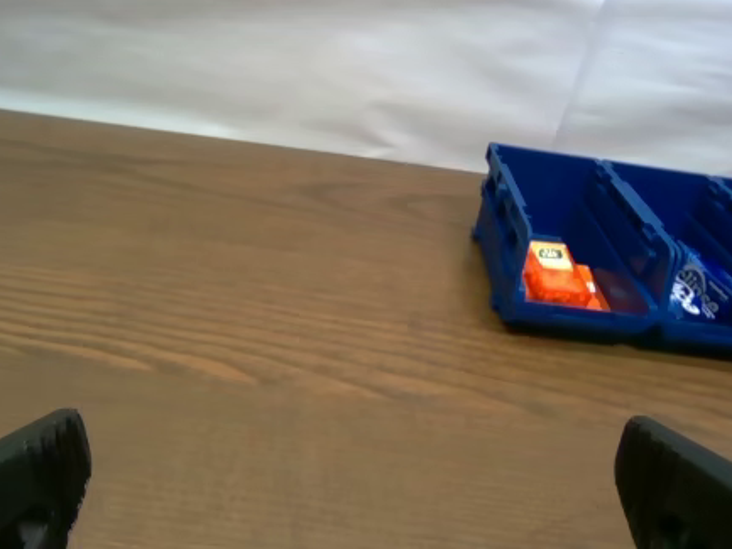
How far does the TCP still need to travel forward to reach the level of the tray at [607, 210]? A rough figure will do. 335 mm ahead.
quick check: the orange candies at [562, 276] left or right of the tool tip Right!
Which side of the fingers is the tray at [607, 210] on, and how far over? A rough figure will do. Something like 186 mm to the right.
